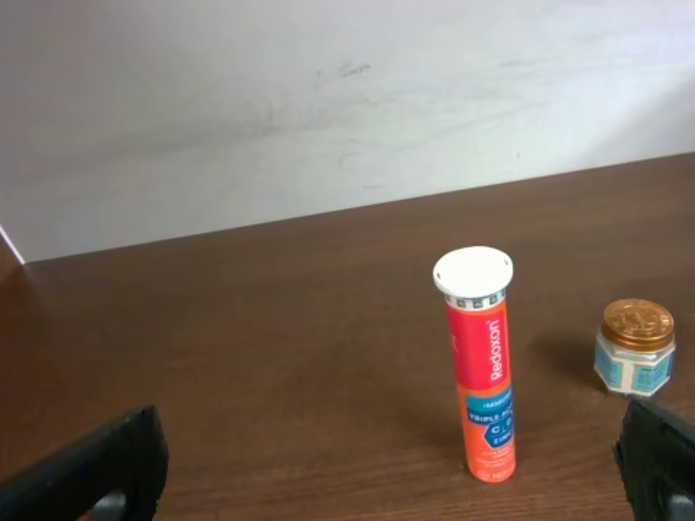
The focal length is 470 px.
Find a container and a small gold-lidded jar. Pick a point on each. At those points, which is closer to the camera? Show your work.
Container: pixel (474, 269), depth ≈ 20.0 cm
Small gold-lidded jar: pixel (634, 340), depth ≈ 27.1 cm
Compare the depths: 20.0 < 27.1
Closer to the camera: container
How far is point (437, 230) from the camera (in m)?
0.539
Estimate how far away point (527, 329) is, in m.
0.368
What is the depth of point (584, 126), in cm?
59.1
